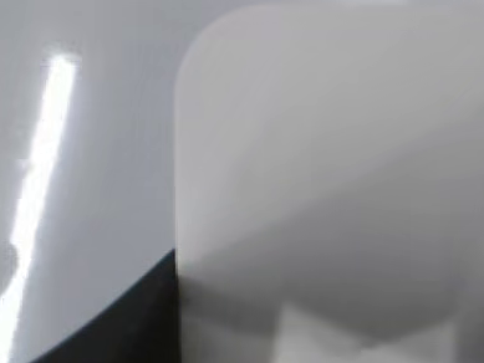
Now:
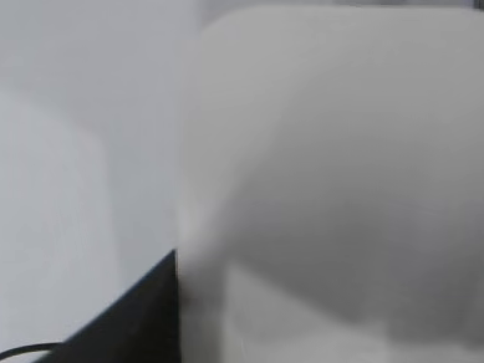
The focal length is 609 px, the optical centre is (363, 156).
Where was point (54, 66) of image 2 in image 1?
out of view
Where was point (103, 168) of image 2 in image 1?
out of view
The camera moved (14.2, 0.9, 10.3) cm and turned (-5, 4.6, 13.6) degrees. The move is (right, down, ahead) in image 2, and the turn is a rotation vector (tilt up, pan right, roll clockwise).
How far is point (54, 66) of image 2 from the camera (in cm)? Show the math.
Match in image 1: out of view, so can't triangulate
Depth by eye ≈ 16.3 cm
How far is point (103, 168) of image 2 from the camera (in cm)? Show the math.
Match in image 1: out of view, so can't triangulate
Depth by eye ≈ 17.0 cm
